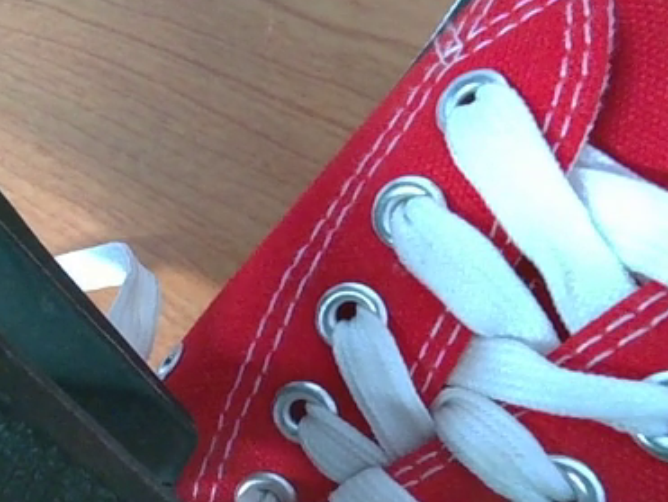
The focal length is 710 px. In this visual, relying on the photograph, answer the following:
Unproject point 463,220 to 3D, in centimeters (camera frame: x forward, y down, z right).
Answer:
(9.2, -0.4, 1.6)

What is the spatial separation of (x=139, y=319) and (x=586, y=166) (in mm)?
86

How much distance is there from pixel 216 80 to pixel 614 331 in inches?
4.48

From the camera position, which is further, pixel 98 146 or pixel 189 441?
pixel 98 146

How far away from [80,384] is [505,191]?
0.194 ft

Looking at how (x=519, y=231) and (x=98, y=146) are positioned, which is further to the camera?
(x=98, y=146)

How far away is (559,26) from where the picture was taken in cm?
9.5

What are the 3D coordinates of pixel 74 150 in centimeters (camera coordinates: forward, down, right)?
(17.9, -2.6, -6.7)

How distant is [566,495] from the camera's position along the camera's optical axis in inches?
3.09

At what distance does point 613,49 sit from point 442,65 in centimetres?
2.2

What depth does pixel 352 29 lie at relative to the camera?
0.518 ft

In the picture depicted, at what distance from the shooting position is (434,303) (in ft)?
0.30

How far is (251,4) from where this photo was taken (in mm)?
169

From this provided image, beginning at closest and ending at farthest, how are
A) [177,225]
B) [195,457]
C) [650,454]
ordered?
[650,454] < [195,457] < [177,225]

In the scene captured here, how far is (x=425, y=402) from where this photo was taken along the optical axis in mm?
92

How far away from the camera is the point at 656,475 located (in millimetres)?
78

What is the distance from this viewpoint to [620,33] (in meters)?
0.09

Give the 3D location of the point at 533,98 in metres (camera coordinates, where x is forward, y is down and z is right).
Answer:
(0.093, -0.019, 0.025)

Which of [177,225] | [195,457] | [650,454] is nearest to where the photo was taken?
[650,454]

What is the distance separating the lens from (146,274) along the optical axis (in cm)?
15.2

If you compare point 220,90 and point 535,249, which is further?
point 220,90

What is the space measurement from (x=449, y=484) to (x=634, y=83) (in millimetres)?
54

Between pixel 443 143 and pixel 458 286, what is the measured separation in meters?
0.02
